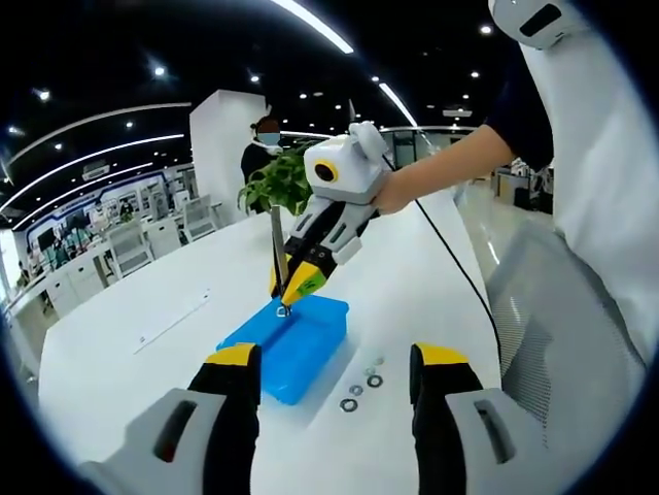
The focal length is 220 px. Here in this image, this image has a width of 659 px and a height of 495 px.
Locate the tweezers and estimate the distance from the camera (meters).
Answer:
(279, 242), 0.195 meters

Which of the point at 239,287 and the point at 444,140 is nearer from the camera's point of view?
the point at 239,287

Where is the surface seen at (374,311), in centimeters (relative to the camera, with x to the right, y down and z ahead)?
(7.0, 11.1, 36.2)

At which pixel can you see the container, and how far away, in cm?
(293,345), 30.2 cm

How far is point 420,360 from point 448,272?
41.8cm

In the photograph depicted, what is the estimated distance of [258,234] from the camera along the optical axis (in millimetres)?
906

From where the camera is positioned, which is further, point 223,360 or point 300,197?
point 300,197

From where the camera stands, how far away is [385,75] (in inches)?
119.43

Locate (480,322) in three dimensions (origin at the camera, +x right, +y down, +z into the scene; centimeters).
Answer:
(24.0, 12.1, 28.3)

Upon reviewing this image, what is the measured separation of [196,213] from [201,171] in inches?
44.81

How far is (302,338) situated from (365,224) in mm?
205

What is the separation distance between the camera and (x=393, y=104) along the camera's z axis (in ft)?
14.088

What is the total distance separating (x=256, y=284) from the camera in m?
0.498

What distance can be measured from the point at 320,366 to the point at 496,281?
37.1 centimetres

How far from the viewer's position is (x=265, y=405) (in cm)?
20.3

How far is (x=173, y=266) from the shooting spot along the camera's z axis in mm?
666

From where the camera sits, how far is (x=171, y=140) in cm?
365.4

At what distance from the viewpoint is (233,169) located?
2883 mm

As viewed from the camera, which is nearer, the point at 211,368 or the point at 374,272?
the point at 211,368
